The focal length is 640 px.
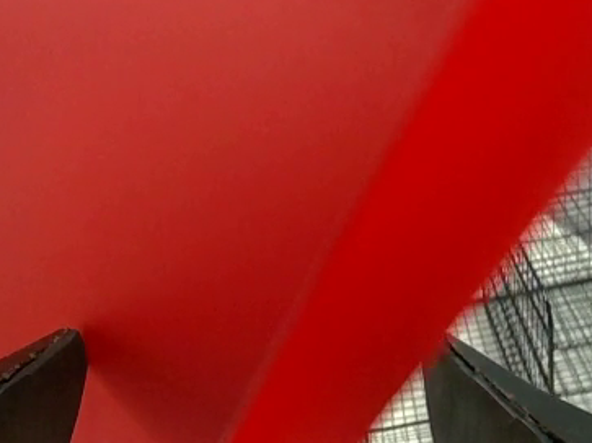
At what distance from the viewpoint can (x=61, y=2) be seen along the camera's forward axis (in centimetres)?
13.6

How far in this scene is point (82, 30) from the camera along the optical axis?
13.3 centimetres

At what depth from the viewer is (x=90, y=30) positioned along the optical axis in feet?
0.431

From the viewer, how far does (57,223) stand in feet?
0.502

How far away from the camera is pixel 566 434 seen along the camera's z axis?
0.086 meters

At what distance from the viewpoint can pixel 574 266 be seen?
0.883 meters

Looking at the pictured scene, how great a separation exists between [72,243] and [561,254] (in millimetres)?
873

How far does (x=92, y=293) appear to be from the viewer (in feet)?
0.495

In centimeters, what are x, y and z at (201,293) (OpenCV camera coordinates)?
(-1.9, 1.5, 12.9)

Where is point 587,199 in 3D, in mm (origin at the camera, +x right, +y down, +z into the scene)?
(382, -28, 848)

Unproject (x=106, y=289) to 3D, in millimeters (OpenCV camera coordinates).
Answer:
(-44, 16, 146)

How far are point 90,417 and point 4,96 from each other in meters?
0.086

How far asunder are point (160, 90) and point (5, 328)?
105 mm

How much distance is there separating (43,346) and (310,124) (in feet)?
0.237

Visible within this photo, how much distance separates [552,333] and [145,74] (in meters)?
0.479

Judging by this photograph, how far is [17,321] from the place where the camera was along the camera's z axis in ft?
0.589

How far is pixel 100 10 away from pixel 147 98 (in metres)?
0.021

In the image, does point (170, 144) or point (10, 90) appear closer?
point (170, 144)

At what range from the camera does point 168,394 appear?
0.146 m
